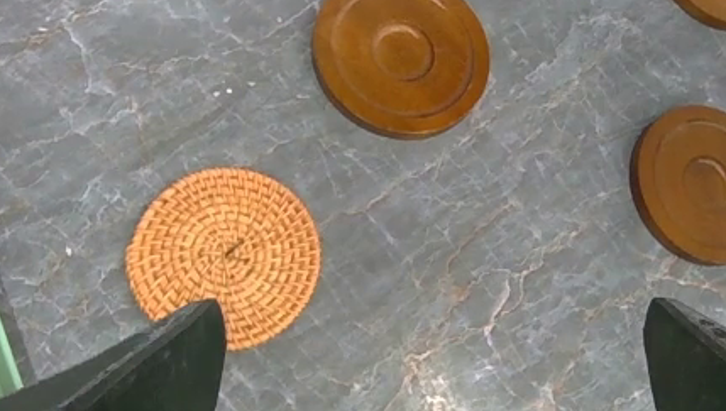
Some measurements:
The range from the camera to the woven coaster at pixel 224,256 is 39.6 cm.
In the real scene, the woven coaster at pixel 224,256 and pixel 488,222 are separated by 15.4 cm, point to point.
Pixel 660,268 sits 44.9 cm from the camera.
